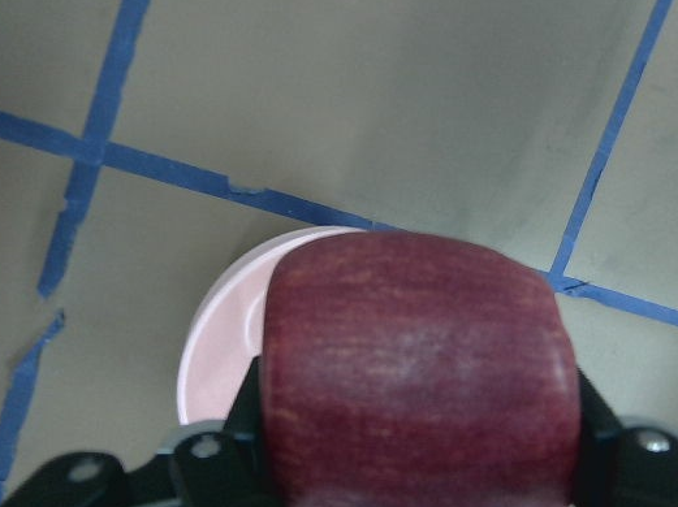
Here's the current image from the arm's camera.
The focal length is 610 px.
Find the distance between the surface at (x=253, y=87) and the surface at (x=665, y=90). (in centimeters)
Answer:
It's about 22.6 cm.
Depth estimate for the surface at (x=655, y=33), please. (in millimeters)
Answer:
Its depth is about 311 mm.
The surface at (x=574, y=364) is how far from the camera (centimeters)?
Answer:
Estimated at 12.4 cm.
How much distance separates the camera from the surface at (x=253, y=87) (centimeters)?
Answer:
Maybe 25.5 cm.
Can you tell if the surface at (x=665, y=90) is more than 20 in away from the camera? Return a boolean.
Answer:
false
